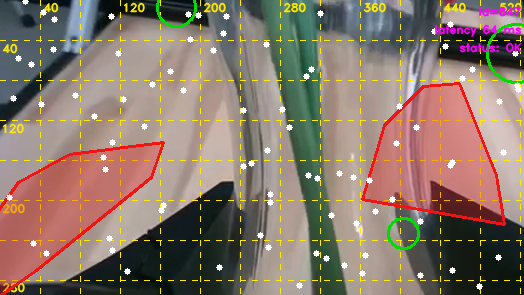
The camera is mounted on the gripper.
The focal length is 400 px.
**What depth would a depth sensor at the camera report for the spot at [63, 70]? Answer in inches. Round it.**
Roughly 18 inches.

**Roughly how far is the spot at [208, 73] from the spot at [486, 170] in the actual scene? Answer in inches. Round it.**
Roughly 12 inches.

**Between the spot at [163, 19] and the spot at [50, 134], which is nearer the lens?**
The spot at [50, 134].

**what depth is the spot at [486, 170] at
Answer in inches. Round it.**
Roughly 15 inches.

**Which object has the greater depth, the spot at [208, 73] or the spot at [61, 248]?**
The spot at [208, 73].

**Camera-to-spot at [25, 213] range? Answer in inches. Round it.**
Roughly 13 inches.

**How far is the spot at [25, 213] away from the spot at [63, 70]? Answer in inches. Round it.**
Roughly 8 inches.

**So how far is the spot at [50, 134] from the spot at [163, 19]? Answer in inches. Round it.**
Roughly 10 inches.

